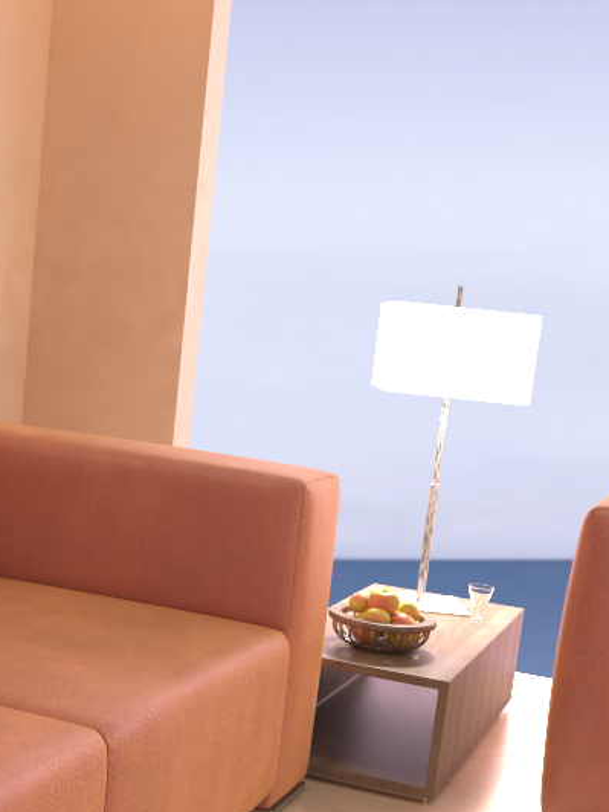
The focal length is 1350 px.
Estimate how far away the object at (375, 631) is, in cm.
295.0
